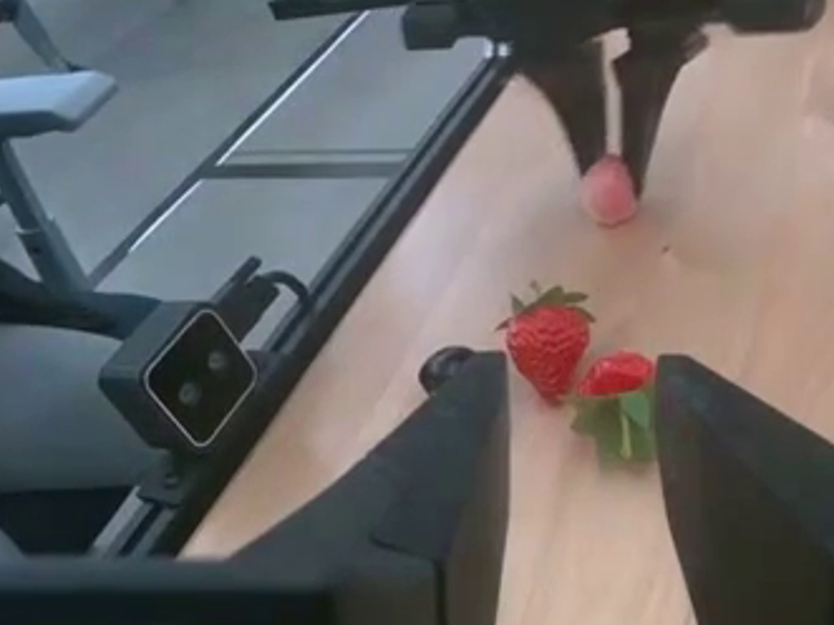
**Question:** What's the approach-axis offset to the strawberry at (548, 326) from the fingertips?
(a) 6 cm (b) 18 cm (c) 10 cm
**Answer:** (b) 18 cm

**Question:** What's the distance from the claw tips to the small pink fruit at (608, 187)?
(a) 27 cm (b) 17 cm
**Answer:** (a) 27 cm

**Question:** pointing line of jaws within 5 cm of the strawberry at (548, 326)
(a) No (b) Yes
**Answer:** (a) No

